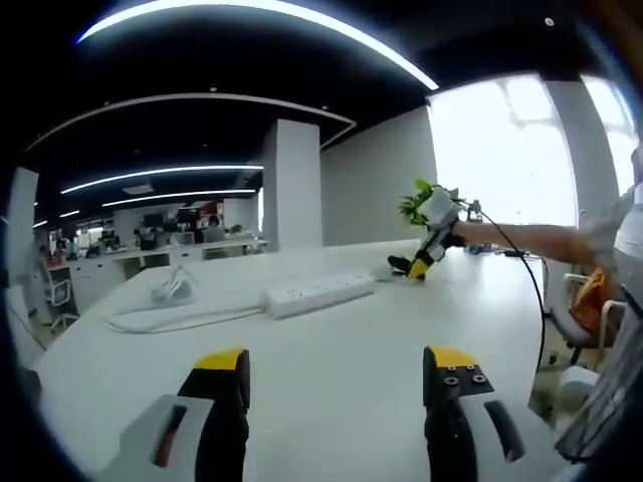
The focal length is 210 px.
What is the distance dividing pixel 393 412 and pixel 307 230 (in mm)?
3081

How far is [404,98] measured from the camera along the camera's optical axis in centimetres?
229.6

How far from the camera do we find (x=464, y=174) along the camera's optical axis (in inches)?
77.65

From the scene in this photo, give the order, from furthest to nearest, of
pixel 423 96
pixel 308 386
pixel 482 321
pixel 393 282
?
pixel 423 96 > pixel 393 282 > pixel 482 321 > pixel 308 386

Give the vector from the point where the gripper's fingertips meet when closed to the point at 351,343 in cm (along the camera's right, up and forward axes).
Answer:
(2.5, -5.1, 9.9)

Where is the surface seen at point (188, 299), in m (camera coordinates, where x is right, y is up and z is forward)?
(-0.290, -0.094, 0.355)

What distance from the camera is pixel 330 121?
115.27 inches

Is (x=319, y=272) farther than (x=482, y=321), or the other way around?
(x=319, y=272)

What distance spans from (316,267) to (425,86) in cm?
285.4

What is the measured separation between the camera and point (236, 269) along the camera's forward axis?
67.0cm

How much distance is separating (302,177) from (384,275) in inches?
110.95

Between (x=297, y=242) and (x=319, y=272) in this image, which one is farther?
(x=297, y=242)

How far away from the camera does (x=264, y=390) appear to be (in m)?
0.145

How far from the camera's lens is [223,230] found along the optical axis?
400.0cm

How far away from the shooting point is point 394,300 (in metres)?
0.350

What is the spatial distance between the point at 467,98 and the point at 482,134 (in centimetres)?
51.6

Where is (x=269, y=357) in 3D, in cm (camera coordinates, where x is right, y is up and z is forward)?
(-6.4, -10.8, 19.5)

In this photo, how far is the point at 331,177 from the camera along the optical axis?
3.889 meters

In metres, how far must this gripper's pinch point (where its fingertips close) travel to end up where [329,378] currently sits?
0.071

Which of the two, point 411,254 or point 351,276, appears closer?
point 351,276

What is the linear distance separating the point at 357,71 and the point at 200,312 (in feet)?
9.040

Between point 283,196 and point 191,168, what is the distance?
275.7 cm

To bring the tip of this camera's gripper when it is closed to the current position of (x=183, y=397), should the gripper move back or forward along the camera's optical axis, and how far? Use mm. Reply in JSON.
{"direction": "back", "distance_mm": 71}

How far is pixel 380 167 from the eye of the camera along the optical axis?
2.916 meters

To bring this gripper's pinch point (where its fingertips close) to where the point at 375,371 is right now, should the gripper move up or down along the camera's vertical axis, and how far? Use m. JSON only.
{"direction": "down", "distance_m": 0.057}

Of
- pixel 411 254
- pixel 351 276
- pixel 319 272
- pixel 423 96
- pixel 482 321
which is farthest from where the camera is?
pixel 423 96

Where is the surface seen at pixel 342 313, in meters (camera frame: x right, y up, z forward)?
(0.016, -0.090, 0.309)
